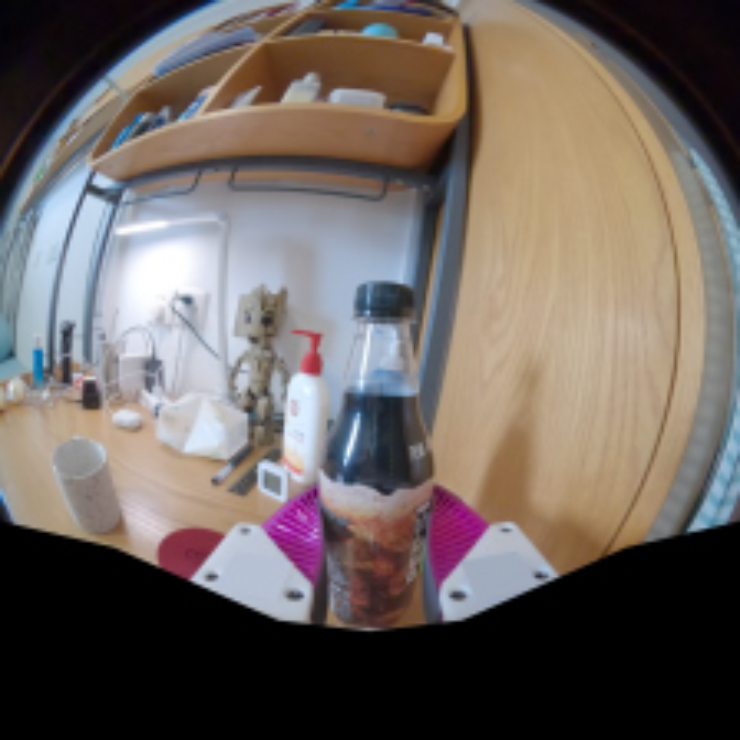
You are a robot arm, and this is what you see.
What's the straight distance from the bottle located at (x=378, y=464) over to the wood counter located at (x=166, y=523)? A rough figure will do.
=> 27 cm
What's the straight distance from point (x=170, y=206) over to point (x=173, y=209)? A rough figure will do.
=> 2 cm
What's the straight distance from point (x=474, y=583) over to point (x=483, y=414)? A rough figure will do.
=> 23 cm
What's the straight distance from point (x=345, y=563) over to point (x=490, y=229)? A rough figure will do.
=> 35 cm
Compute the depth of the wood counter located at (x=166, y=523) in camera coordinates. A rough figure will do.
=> 21 cm
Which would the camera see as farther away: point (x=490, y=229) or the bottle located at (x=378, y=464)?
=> point (x=490, y=229)
